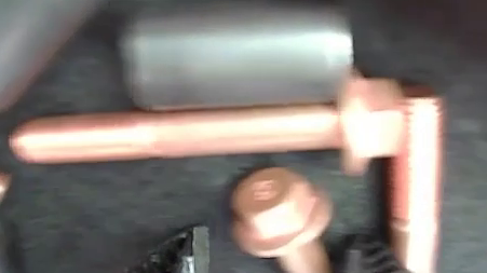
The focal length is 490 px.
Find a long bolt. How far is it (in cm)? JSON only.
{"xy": [362, 125], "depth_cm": 10.7}
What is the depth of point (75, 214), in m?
0.13
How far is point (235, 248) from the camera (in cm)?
13.4
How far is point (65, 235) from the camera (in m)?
0.14
